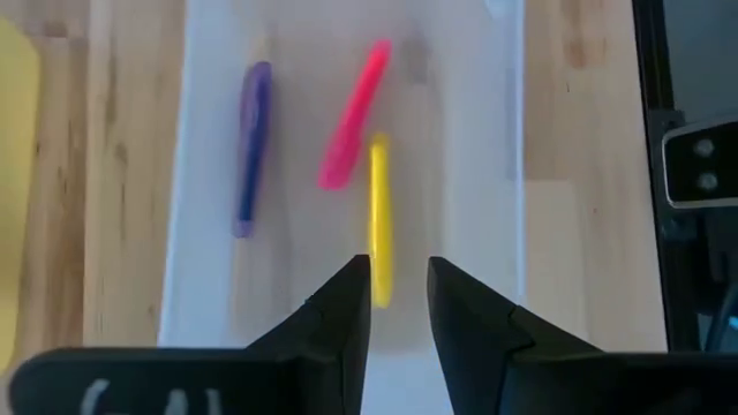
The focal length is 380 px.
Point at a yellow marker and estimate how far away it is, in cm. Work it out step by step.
Pixel: (381, 197)
Endpoints: (381, 133), (381, 307)
Span in the image = 307 - 133 = 174 px
True span ~ 9.2 cm
Distance from the camera = focal length * true span / span in the image = 380 * 9.2 / 174 = 20.1 cm
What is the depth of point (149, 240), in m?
0.18
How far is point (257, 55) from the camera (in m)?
0.20
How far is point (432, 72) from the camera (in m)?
0.21
